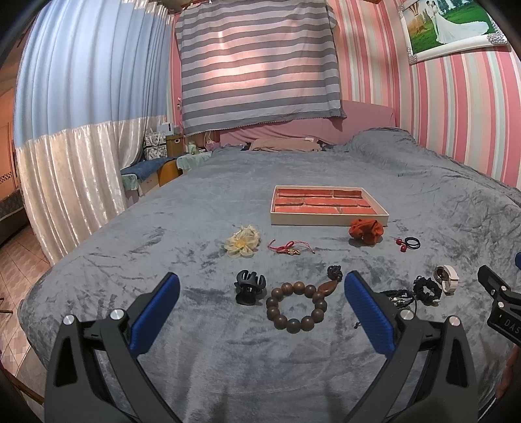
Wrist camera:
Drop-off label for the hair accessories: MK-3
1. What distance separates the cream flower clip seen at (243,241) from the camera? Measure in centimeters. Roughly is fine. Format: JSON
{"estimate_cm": 42}
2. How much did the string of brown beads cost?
Can't tell from the photo.
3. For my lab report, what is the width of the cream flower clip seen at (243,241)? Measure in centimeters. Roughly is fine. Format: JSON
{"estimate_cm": 8}
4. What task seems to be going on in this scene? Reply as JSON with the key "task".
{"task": "picking up small accessories spread on a bed, probably to sort them into a tray"}
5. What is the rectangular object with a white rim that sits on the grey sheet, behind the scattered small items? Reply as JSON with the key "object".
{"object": "reddish-brown tray with compartments"}
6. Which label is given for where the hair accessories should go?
The hair accessories should go to the spot labelled MK-3.
